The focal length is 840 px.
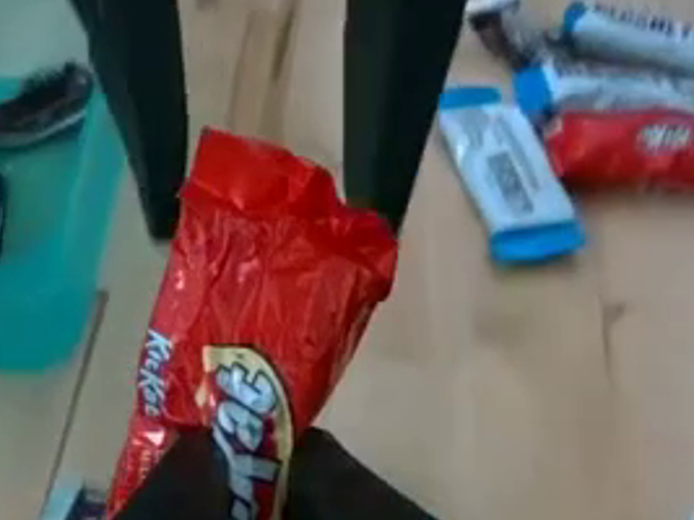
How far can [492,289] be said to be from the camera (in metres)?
0.32

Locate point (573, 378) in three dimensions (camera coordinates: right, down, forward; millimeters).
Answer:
(73, 40, 295)

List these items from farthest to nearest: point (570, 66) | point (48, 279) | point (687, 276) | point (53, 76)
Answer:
point (570, 66) > point (53, 76) > point (687, 276) > point (48, 279)

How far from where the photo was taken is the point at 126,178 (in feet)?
1.13

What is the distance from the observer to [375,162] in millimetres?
130

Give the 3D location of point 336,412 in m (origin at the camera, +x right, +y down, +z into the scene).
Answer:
(-0.004, 0.050, 0.279)

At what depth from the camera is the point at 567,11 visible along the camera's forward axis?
1.390ft

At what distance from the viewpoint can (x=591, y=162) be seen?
1.141 ft

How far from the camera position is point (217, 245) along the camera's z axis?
114mm

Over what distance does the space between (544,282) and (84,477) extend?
0.18 meters

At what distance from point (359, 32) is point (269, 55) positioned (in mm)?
263

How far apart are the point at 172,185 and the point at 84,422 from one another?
170 millimetres

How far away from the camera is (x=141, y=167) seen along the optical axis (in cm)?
12.1

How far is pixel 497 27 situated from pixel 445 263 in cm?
13.8

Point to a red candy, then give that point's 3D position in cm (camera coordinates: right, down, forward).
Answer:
(253,326), at (-1.2, 0.8, 10.7)

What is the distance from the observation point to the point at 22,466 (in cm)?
25.4

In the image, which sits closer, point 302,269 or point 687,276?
point 302,269

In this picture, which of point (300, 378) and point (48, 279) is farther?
point (48, 279)
